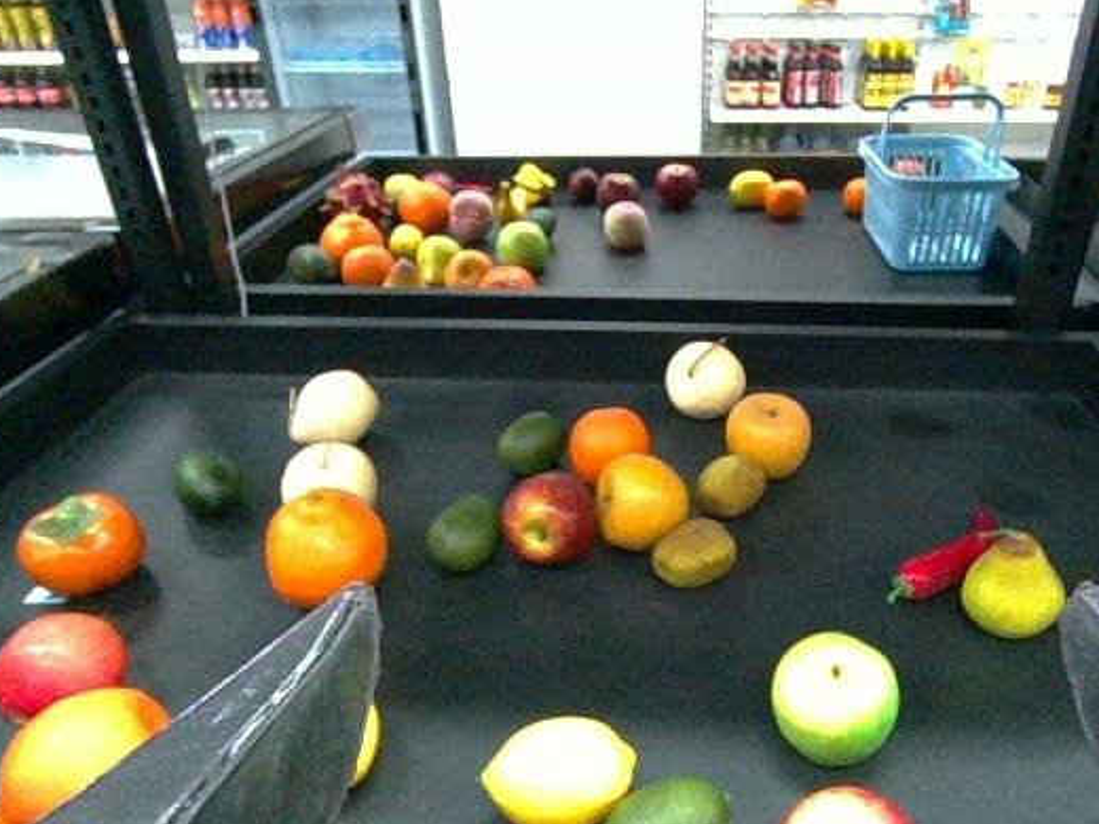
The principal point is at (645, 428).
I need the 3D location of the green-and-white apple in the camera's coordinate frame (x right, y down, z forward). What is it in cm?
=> 12.3, 17.2, 53.8
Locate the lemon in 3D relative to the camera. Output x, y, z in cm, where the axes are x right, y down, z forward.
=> -4.9, 20.6, 50.2
